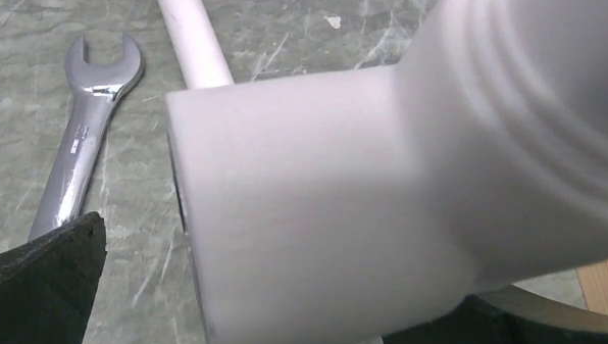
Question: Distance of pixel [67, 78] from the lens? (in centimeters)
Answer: Around 23 cm.

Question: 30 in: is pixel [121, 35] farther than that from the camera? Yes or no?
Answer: No.

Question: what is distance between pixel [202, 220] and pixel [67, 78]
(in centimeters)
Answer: Around 21 cm.

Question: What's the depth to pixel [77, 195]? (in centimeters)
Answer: Around 21 cm.

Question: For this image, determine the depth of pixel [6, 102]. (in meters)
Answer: Around 0.22 m.

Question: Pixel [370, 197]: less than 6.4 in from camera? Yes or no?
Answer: Yes.

